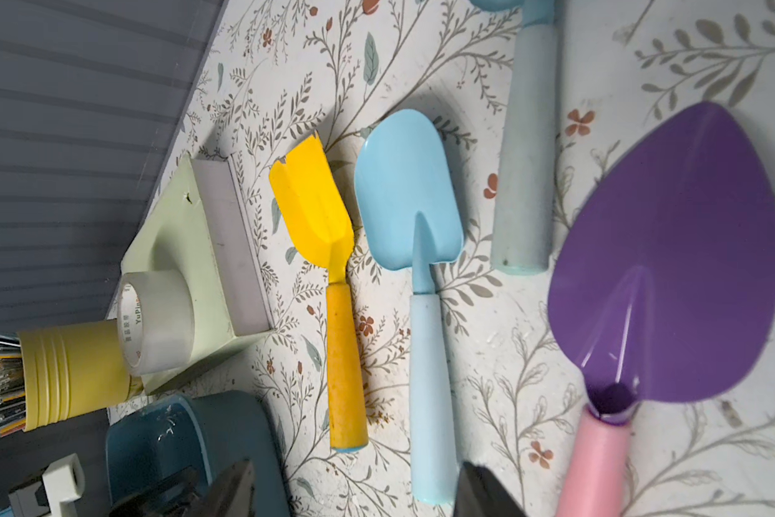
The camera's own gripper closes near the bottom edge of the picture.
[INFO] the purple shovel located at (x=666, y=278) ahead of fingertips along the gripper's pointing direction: 0.066 m.
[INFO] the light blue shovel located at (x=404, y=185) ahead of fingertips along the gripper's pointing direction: 0.177 m.
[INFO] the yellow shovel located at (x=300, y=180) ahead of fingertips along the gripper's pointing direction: 0.240 m.
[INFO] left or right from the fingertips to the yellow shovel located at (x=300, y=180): Left.
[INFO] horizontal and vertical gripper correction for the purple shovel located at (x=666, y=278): Right: 0.107 m, up: 0.013 m.
